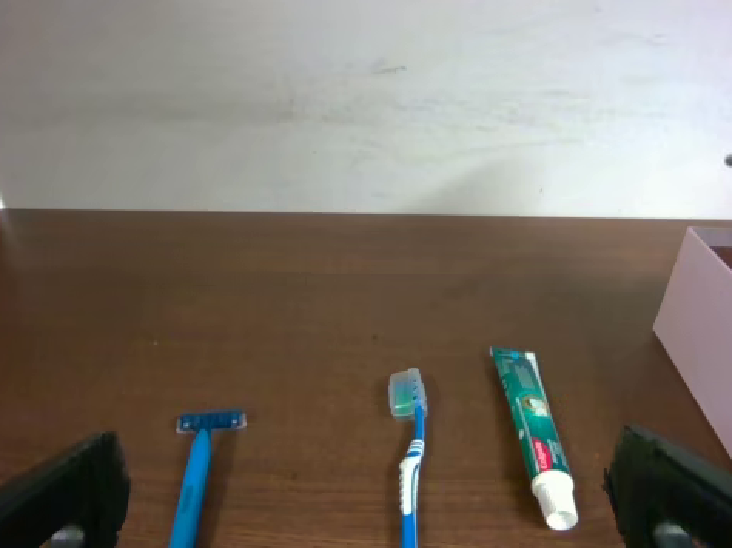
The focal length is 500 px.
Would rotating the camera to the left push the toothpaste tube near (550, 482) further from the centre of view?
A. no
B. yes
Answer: B
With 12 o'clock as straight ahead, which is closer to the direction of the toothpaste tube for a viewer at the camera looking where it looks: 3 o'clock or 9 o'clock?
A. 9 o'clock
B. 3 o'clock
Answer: B
